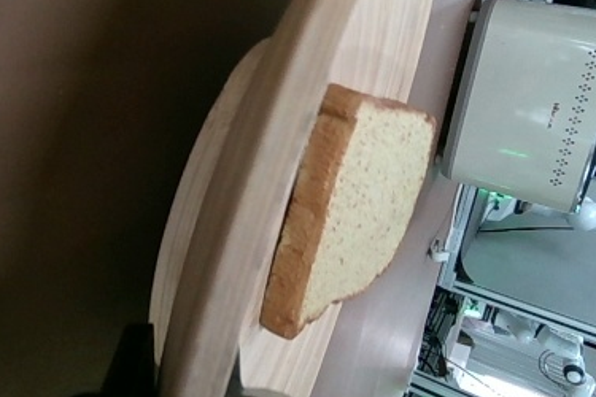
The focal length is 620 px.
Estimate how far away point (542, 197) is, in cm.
74.4
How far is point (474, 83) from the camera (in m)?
0.768
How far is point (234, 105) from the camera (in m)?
0.175
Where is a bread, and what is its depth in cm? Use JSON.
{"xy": [367, 154], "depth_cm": 21.9}
